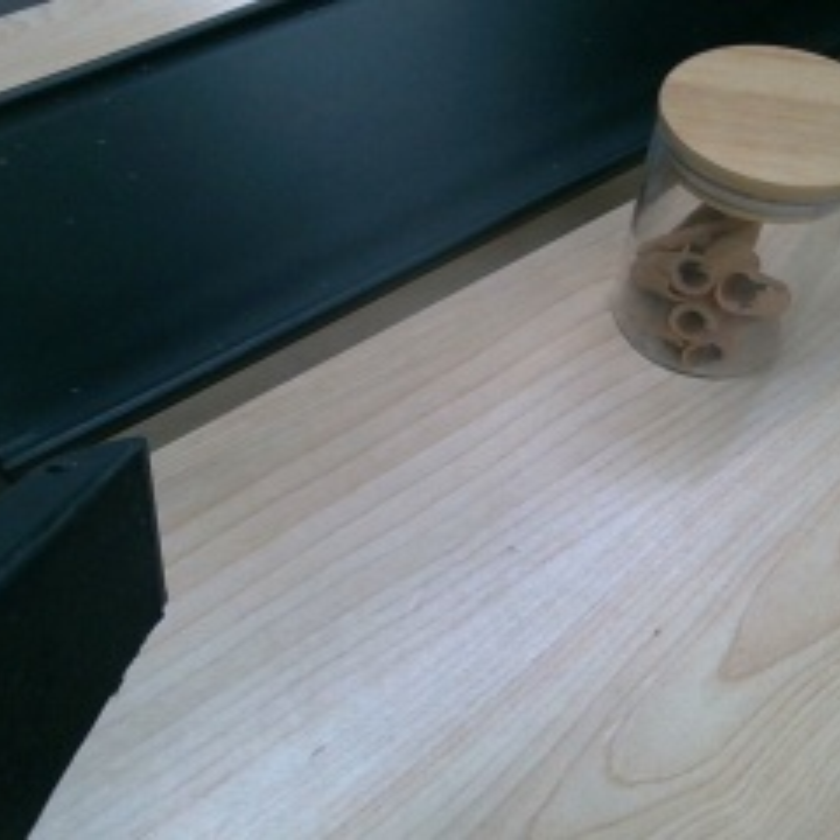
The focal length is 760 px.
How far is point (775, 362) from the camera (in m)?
0.259
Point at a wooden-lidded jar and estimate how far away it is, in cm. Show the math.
Location: (778, 131)
Edge pixels: (650, 151), (826, 259)
Size in the image = √((826 − 650)² + (259 − 151)²) = 206 px
Actual size ≈ 5.8 cm
Distance = focal length × actual size / size in the image = 760 × 5.8 / 206 = 21.4 cm
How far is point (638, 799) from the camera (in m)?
0.180
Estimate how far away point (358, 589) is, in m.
0.211
